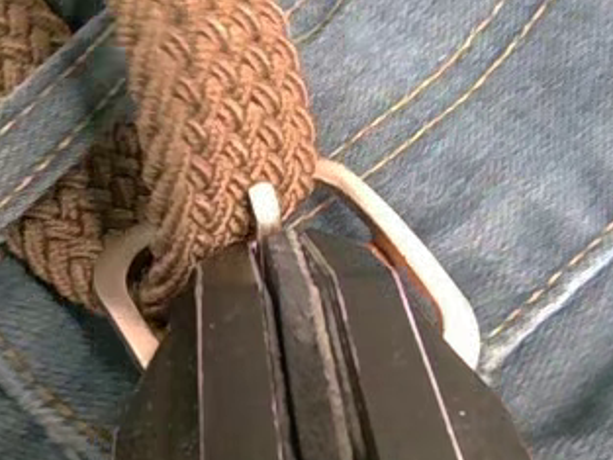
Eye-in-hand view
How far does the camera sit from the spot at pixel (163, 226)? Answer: 9.0 centimeters
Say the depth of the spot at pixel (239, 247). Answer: 9.0 centimeters
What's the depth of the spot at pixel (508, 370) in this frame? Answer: 11.2 centimeters
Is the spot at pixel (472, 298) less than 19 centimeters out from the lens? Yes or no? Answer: Yes
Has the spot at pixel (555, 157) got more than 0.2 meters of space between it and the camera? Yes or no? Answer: No
